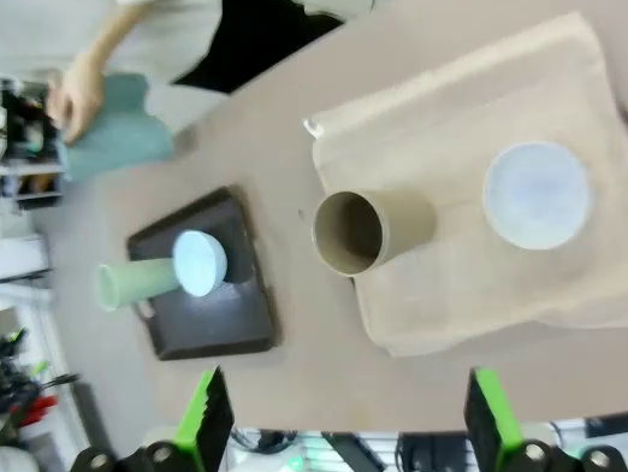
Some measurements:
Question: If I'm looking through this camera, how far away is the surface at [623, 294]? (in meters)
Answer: 0.388

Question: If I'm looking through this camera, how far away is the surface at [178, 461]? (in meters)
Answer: 0.089

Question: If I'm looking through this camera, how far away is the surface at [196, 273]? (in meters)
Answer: 0.741

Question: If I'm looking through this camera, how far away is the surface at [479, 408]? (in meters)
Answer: 0.121

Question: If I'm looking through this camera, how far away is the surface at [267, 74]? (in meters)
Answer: 0.675

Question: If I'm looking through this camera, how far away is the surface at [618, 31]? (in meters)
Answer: 0.374

